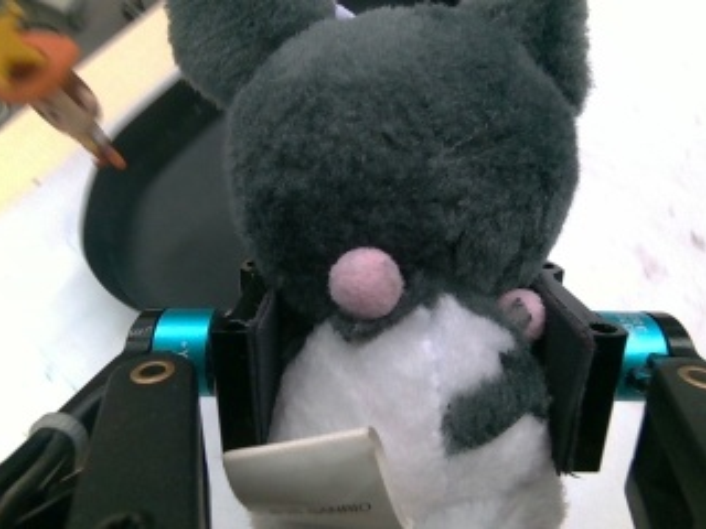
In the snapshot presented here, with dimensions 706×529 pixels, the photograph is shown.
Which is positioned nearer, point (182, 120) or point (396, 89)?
point (396, 89)

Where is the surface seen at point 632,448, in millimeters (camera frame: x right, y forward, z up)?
(131, 225, -87)

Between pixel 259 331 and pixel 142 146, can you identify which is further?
pixel 142 146

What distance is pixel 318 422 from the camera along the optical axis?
0.245ft

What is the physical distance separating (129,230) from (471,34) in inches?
10.57

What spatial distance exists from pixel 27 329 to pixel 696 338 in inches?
14.29

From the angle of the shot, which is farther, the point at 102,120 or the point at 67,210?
the point at 102,120

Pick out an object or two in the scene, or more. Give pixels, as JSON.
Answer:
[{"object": "grey-and-white plush toy", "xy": [411, 254]}]

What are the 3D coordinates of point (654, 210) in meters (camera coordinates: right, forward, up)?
(0.171, 0.271, 0.031)

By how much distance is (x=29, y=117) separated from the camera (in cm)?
35.8

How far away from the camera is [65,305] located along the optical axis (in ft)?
0.91

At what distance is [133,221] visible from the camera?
0.952ft

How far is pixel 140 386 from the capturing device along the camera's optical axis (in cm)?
6.5

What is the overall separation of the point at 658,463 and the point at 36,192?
35.6cm

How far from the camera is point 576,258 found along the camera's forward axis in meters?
0.26

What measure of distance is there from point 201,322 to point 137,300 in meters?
0.21

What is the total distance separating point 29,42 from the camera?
0.616ft

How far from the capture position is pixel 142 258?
28.1 cm
